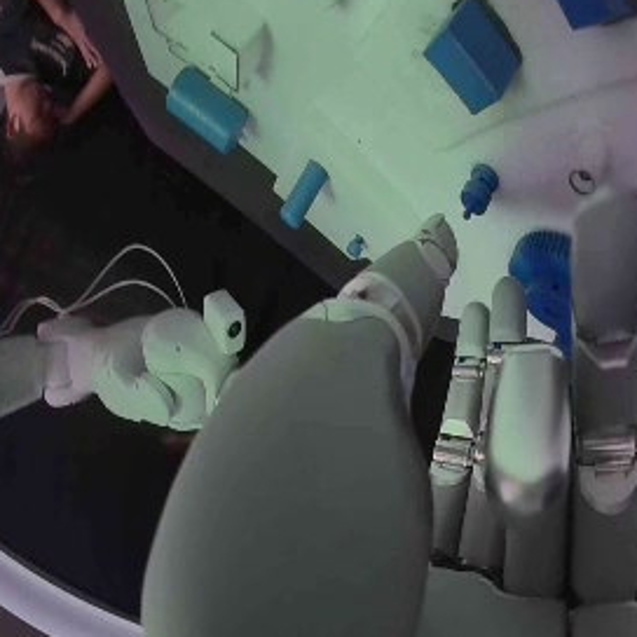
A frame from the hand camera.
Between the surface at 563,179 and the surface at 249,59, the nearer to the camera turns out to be the surface at 563,179.
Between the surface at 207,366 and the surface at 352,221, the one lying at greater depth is the surface at 207,366.
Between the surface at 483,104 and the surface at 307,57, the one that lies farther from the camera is the surface at 307,57.
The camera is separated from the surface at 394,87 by 113mm.
